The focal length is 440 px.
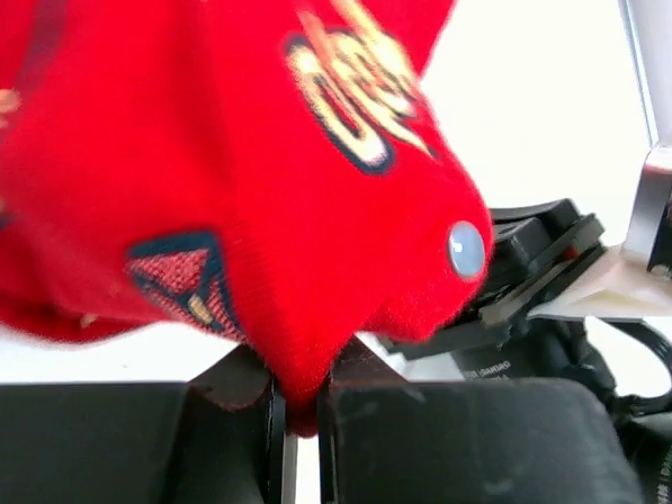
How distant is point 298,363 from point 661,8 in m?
0.812

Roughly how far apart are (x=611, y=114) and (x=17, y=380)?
716 mm

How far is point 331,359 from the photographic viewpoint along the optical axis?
0.294 feet

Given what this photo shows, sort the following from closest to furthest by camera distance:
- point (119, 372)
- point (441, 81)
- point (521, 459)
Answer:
point (521, 459), point (119, 372), point (441, 81)

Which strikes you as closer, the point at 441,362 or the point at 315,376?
the point at 315,376

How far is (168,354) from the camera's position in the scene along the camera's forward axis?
34.7 centimetres

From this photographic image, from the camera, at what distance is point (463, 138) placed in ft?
1.611

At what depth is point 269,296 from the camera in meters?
0.091

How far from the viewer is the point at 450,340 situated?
19.0 cm

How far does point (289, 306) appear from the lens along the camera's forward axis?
90 millimetres

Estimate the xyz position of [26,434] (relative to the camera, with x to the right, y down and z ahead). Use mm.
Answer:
(-22, 13, 31)

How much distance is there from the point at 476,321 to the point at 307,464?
0.269 metres

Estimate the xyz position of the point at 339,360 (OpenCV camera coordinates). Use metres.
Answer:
(0.001, 0.022, 0.090)

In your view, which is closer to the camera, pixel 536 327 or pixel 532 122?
pixel 536 327

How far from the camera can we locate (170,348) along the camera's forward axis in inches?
13.74

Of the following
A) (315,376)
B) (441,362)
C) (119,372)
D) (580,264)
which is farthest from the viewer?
(119,372)

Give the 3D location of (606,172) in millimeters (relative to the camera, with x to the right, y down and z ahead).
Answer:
(350, -103, 572)

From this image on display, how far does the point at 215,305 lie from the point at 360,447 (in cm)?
7.0

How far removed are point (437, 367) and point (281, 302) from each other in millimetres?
149

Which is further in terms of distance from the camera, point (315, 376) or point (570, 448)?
point (315, 376)

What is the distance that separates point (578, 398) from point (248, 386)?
5.5 centimetres

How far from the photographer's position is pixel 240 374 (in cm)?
8.2

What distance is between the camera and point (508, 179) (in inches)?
19.98
